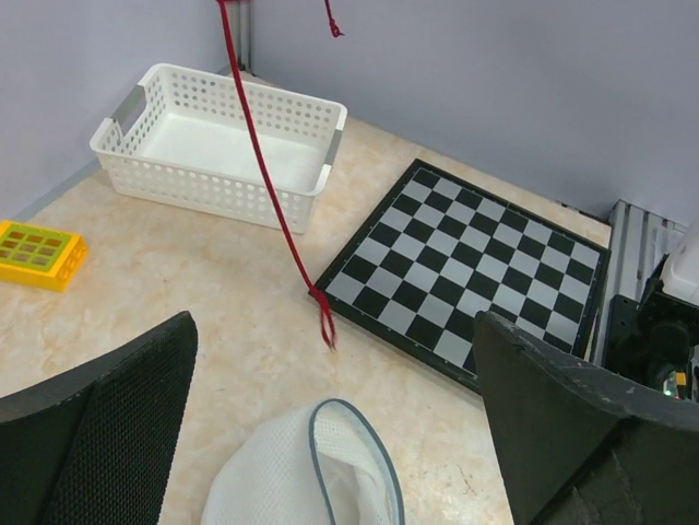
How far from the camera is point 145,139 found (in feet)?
2.263

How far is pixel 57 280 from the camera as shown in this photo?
0.518m

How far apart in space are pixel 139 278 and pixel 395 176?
1.339ft

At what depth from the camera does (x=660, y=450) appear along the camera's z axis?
65 mm

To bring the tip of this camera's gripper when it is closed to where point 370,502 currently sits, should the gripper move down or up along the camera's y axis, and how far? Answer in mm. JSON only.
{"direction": "down", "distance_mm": 186}

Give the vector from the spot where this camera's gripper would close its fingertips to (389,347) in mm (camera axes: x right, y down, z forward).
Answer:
(51, 80, 409)

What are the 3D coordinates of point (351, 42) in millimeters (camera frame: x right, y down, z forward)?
(2, -380, 812)

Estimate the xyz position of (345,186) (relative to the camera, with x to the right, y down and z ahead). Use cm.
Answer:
(-0.7, -11.5, 71.8)

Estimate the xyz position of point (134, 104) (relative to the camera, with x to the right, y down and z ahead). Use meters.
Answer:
(-0.299, -0.220, 0.645)

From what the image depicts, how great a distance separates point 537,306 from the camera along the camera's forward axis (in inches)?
23.68

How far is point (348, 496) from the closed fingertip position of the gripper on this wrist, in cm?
32.5

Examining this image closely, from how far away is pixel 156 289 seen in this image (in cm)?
55.6

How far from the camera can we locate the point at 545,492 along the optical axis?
9.9 centimetres

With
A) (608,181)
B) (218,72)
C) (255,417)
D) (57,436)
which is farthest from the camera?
(218,72)

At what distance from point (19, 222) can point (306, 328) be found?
0.363 m

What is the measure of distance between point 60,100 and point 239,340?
0.397 metres

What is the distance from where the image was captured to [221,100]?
28.52 inches

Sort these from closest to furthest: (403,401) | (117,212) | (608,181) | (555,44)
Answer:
(403,401) < (117,212) < (555,44) < (608,181)

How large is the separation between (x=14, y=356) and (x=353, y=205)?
0.455 metres

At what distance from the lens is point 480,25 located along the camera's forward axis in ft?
2.323

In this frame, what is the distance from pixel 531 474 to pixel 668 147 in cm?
77.4

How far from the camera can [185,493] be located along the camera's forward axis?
1.406 feet

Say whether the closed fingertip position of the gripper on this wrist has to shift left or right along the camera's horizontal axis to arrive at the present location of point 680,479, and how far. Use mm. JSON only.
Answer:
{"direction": "right", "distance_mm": 47}

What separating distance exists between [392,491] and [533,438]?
359mm

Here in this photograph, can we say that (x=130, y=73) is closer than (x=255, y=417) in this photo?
No

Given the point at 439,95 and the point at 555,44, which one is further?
the point at 439,95
